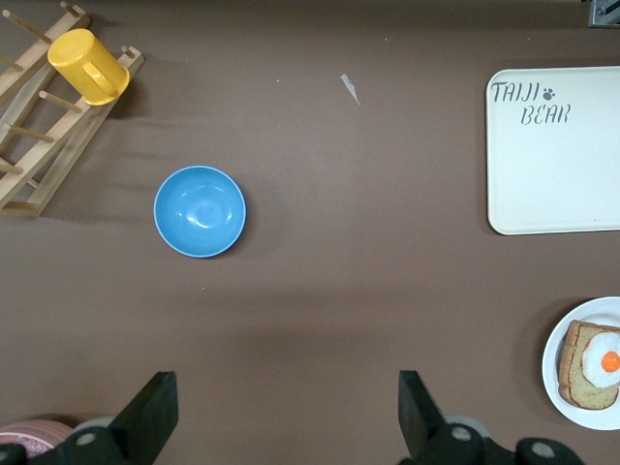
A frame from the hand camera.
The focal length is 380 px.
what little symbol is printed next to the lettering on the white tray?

a paw print

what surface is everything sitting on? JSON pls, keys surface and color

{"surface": "flat tabletop", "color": "brownish grey"}

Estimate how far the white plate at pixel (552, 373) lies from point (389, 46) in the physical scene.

About 59.0 centimeters.

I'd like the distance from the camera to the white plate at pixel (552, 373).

About 60.7 centimeters from the camera.

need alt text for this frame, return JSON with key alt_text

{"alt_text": "Overhead view of a tabletop with a mug on a wooden rack, a bowl, a white tray and a plate of food, with dark gripper fingers at the bottom edge"}

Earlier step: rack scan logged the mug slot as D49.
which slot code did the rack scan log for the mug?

The rack scan logged the mug slot as D49.

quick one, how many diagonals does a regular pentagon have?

five

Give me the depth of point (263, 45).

Depth: 58.8 centimeters.

